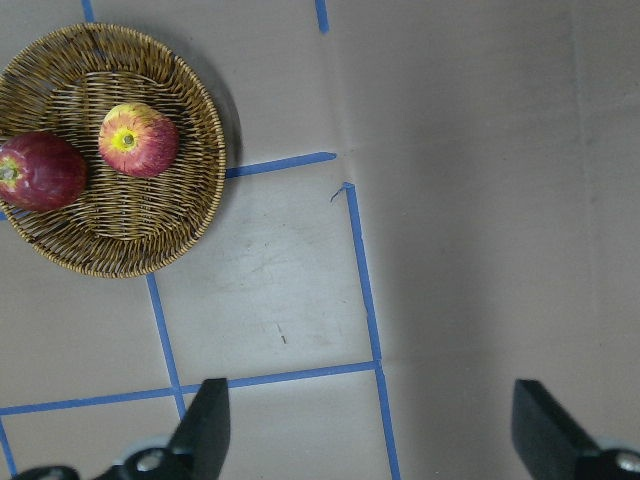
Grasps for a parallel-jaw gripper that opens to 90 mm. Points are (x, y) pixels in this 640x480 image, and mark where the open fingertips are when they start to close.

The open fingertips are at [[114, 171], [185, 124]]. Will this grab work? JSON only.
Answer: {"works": true}

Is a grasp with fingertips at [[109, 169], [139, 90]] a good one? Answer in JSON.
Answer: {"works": true}

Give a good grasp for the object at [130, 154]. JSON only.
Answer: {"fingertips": [[144, 93], [145, 186]]}

